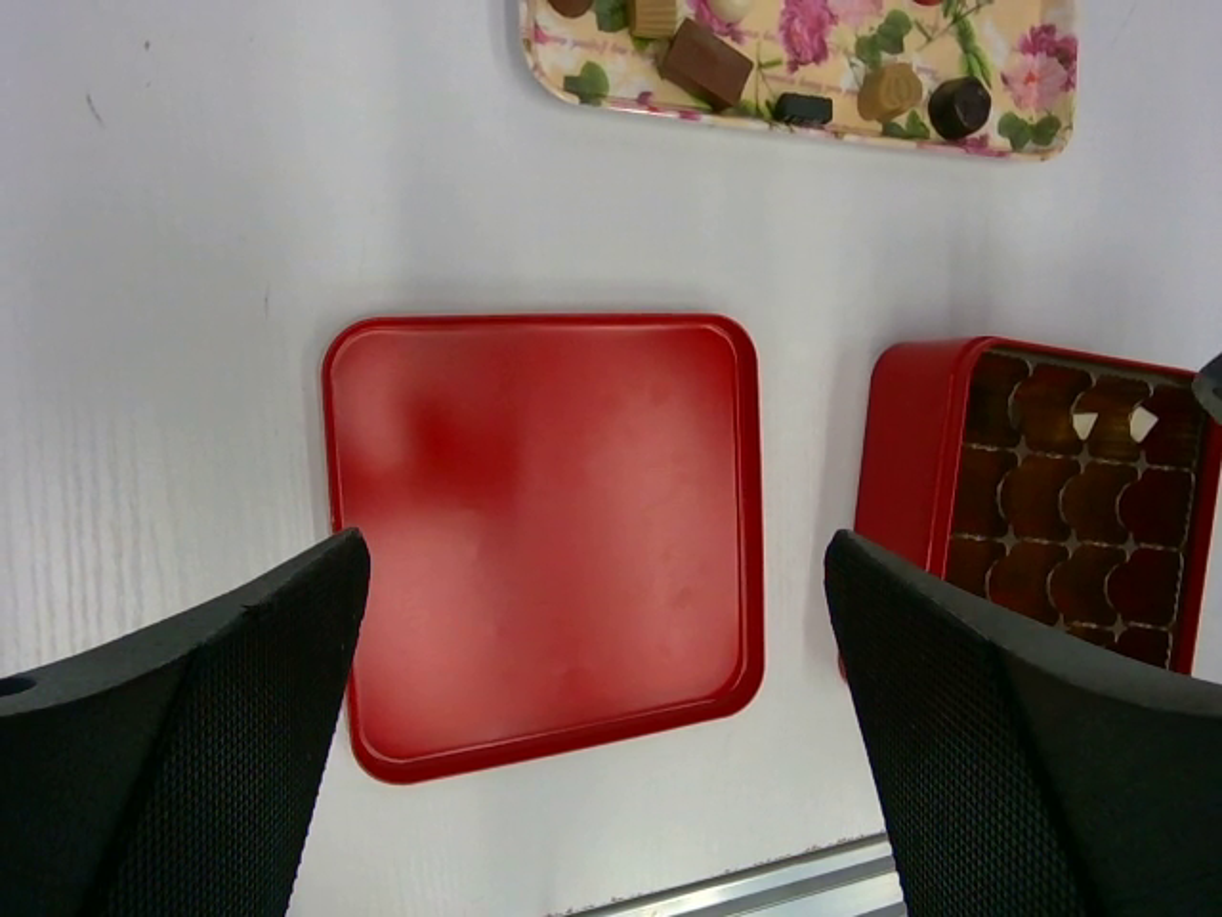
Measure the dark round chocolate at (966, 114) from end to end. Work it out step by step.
Actual size: about 2.9 cm
Opposite edges: (939, 87), (981, 129)
Size in pixels = sqrt((981 - 939)^2 + (129 - 87)^2) = 59 px
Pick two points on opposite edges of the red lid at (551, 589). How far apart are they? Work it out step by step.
Actual size: about 18.8 cm
Opposite edges: (536, 318), (561, 749)
Size in pixels = sqrt((561 - 536)^2 + (749 - 318)^2) = 432 px
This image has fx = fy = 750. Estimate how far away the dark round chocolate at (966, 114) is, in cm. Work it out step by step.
Distance from the camera = focal length * actual size / size in pixels = 750 * 2.9 / 59 = 36.9 cm
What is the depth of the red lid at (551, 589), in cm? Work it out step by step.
Distance from the camera = focal length * actual size / size in pixels = 750 * 18.8 / 432 = 32.6 cm
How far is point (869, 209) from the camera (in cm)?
36.6
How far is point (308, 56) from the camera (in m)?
0.273
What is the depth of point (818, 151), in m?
0.353
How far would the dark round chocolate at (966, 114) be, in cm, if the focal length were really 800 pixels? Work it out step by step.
Distance from the camera = focal length * actual size / size in pixels = 800 * 2.9 / 59 = 39.3 cm
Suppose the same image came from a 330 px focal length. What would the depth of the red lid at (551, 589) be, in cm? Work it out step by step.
Distance from the camera = focal length * actual size / size in pixels = 330 * 18.8 / 432 = 14.4 cm
